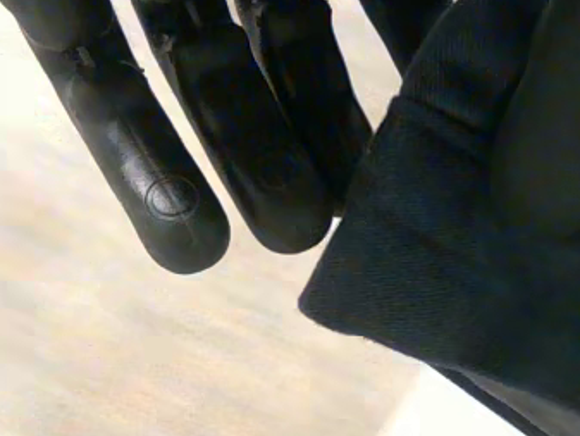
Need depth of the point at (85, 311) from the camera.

It's 0.641 metres away.

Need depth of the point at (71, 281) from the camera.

It's 0.643 metres away.

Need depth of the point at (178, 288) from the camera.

It's 0.646 metres away.

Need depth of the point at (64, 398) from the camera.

It's 0.634 metres away.

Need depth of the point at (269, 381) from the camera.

It's 0.643 metres away.

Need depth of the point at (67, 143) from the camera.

It's 0.653 metres away.

